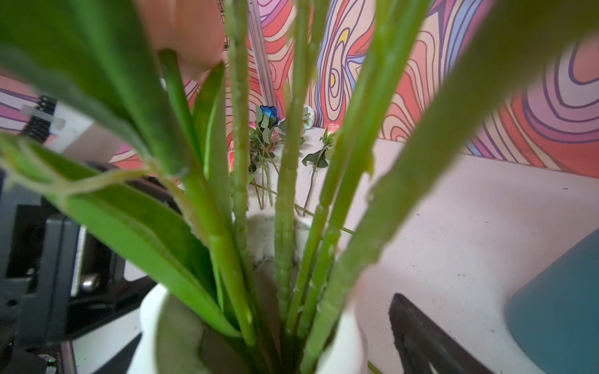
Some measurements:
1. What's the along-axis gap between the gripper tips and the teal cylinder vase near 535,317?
6.5 cm
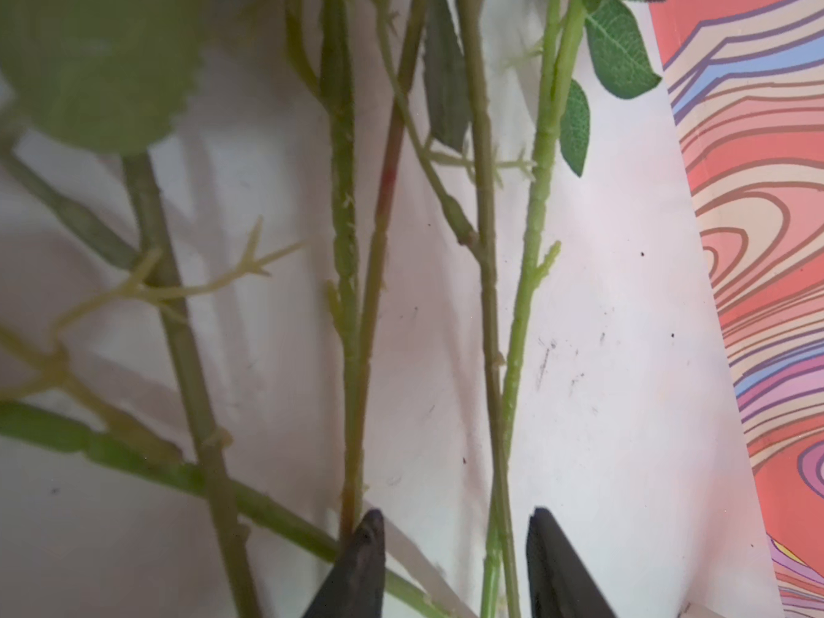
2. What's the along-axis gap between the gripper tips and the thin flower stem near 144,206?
1.4 cm
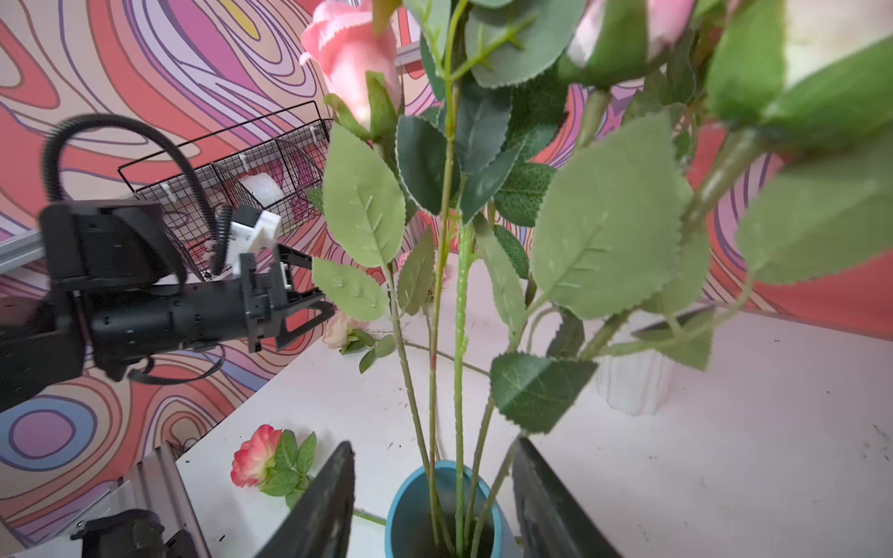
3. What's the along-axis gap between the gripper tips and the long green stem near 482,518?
4.3 cm
